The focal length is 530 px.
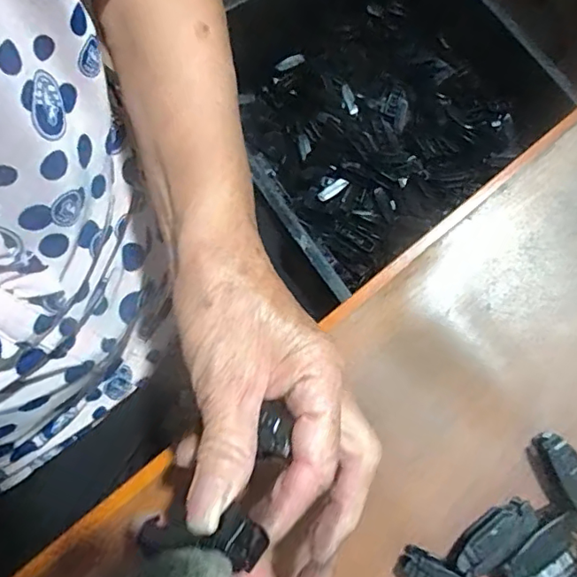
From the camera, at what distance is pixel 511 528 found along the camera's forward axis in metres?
0.280

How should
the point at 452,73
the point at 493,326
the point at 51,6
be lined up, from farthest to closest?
1. the point at 452,73
2. the point at 493,326
3. the point at 51,6

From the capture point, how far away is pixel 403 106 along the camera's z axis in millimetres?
740

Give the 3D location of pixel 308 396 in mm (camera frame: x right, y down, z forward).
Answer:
(10, 42, 220)

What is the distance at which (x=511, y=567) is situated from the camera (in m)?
0.273

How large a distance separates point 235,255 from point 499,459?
19.5 cm

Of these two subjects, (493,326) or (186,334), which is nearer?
(186,334)

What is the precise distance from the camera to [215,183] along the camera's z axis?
24.7cm

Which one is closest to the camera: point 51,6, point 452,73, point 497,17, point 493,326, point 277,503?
point 277,503

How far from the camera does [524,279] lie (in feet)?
1.030

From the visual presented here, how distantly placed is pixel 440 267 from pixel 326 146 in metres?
0.486

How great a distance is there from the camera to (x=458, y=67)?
2.462 ft

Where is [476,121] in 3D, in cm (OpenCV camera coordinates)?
(28.3, -25.0, 73.1)

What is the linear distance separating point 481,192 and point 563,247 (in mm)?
63

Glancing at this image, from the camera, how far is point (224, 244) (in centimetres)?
23.1

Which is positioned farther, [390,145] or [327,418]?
[390,145]

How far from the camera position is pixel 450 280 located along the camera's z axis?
0.320 meters

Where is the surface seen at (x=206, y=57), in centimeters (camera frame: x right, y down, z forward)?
(-4.3, -12.4, 27.6)

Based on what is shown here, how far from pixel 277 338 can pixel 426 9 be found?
2.448 ft

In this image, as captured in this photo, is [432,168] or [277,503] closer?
[277,503]

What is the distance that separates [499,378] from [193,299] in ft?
0.618

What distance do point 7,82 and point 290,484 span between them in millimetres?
203

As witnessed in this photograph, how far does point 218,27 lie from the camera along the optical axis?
0.284 m
